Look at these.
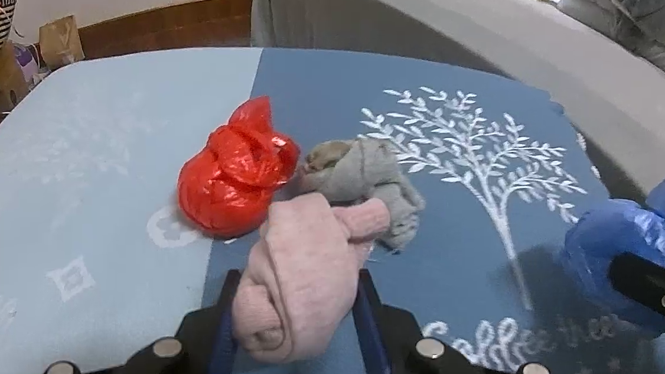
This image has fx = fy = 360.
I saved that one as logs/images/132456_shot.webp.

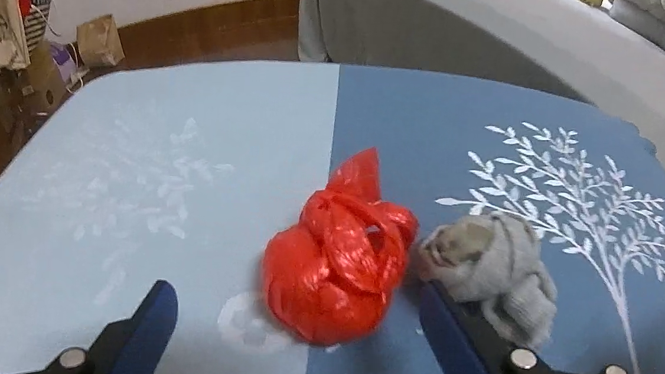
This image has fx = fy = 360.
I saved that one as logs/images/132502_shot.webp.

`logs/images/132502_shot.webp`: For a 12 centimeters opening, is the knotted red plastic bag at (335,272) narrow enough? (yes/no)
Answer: yes
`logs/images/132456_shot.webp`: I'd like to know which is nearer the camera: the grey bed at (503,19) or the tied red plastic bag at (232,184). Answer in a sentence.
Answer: For the grey bed at (503,19) versus the tied red plastic bag at (232,184), closer to the camera is the tied red plastic bag.
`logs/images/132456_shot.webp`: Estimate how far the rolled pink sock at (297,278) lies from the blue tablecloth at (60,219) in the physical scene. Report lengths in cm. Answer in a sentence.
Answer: As the crow flies, the blue tablecloth at (60,219) to the rolled pink sock at (297,278) is 18.4 centimeters.
